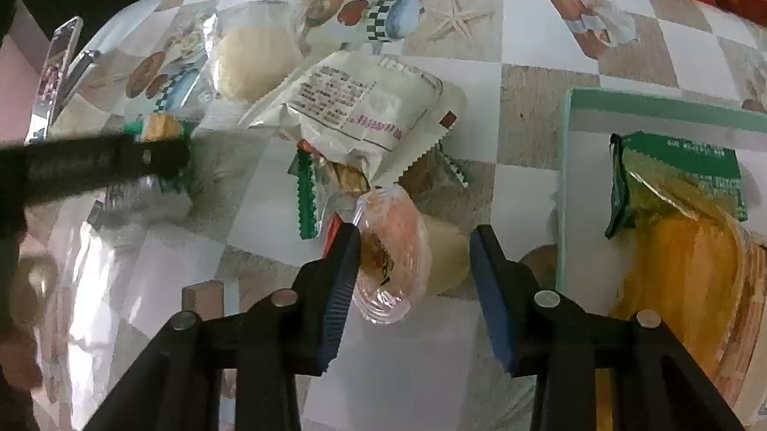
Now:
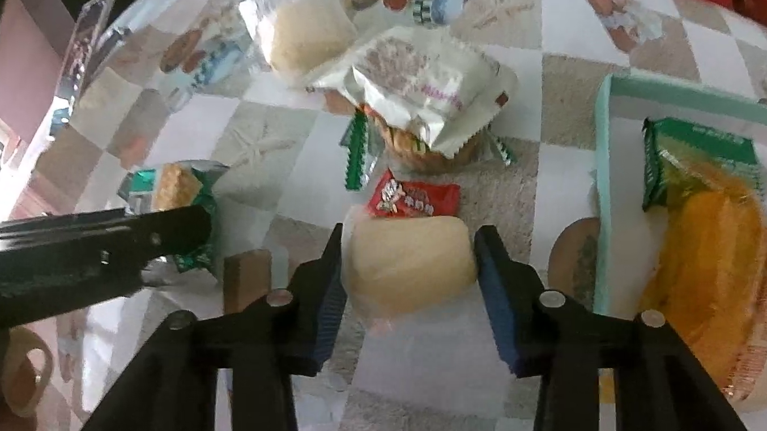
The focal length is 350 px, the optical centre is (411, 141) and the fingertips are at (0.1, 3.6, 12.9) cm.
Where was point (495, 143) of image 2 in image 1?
[449, 166]
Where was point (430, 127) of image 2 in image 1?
[369, 160]
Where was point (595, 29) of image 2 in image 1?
[561, 35]
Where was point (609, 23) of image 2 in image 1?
[576, 28]
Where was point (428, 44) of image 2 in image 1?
[365, 70]
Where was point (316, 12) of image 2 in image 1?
[261, 40]
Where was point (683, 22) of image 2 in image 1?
[659, 22]
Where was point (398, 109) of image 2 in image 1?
[334, 144]
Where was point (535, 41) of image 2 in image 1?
[495, 52]
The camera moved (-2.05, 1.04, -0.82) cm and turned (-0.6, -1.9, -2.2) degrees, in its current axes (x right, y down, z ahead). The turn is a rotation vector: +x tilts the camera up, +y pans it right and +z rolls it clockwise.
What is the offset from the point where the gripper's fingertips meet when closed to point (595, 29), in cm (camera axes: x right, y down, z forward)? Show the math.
Same point in image 1: (561, 35)
Lens distortion: too large to triangulate
Depth ≈ 20.7 cm
Right of the camera ≈ 12.6 cm
Down from the camera ≈ -7.7 cm
From the fingertips = (right, down, depth) - fingertips = (12.6, -7.7, 20.7) - (0.1, 3.6, 12.9) = (12.5, -11.3, 7.8) cm
Between the fingers? no
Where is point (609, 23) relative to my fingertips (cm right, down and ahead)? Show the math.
Same point in image 1: (576, 28)
Lens distortion: too large to triangulate
Depth ≈ 20.8 cm
Right of the camera ≈ 14.0 cm
Down from the camera ≈ -8.3 cm
From the fingertips = (right, down, depth) - fingertips = (14.0, -8.3, 20.8) - (0.1, 3.6, 12.9) = (13.9, -11.9, 7.9) cm
Between the fingers? no
